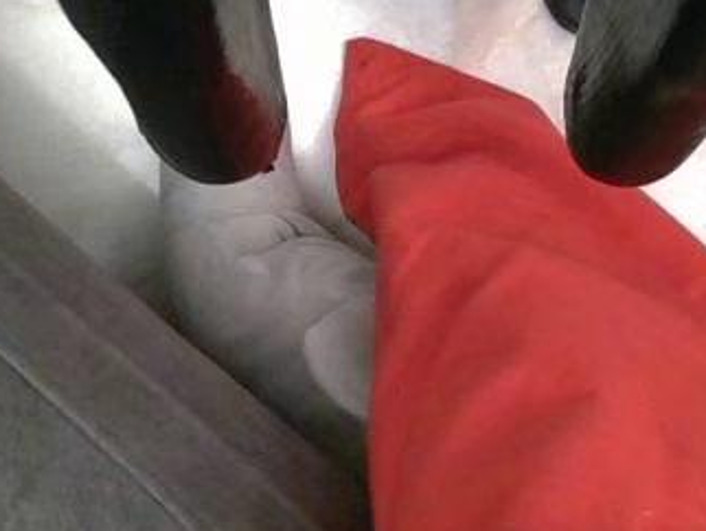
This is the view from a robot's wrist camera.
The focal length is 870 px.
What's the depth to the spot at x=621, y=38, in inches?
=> Around 3.2 in.
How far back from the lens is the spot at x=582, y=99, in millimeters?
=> Around 97 mm.
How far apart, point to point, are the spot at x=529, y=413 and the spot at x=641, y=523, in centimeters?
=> Around 4.2 cm.
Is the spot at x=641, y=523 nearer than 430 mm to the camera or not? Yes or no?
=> Yes.
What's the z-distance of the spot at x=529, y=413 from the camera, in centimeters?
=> Around 22.1 cm.
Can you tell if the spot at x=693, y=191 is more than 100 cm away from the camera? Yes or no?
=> No.
